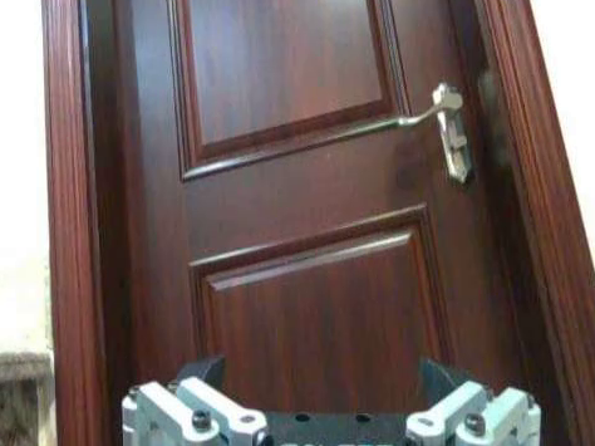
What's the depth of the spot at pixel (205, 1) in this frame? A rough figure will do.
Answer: About 84 cm
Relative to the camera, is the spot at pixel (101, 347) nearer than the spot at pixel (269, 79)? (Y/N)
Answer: Y
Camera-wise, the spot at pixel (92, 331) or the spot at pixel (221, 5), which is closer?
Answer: The spot at pixel (92, 331)
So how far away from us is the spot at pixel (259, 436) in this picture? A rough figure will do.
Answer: About 13 cm
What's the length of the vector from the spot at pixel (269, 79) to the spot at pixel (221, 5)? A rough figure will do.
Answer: About 16 cm
